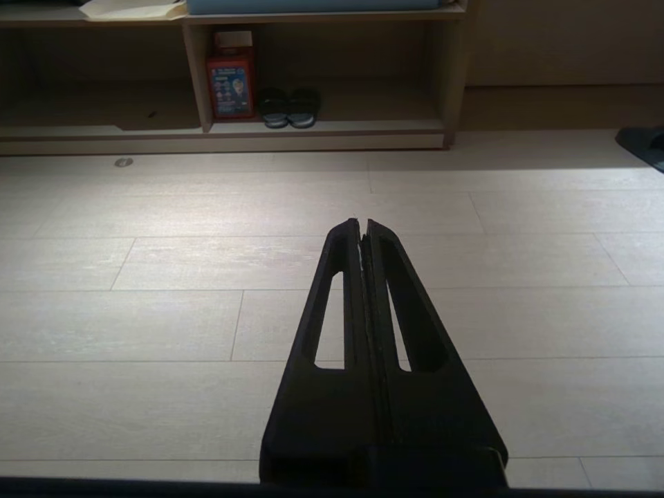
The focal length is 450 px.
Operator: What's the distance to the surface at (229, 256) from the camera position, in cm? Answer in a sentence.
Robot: From the viewpoint of this photo, the surface at (229, 256) is 112.7 cm away.
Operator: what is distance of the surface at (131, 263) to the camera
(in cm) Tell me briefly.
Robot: The surface at (131, 263) sits 110.9 cm from the camera.
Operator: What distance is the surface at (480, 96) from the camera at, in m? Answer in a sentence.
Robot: The surface at (480, 96) appears at a camera distance of 1.847 m.
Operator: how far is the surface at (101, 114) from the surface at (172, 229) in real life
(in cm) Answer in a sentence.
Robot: A straight line from the surface at (172, 229) to the surface at (101, 114) would be 69.6 cm long.
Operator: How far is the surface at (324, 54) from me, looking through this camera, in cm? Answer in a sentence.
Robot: From where the picture was taken, the surface at (324, 54) is about 179.5 cm away.
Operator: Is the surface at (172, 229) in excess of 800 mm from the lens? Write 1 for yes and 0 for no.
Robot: 1
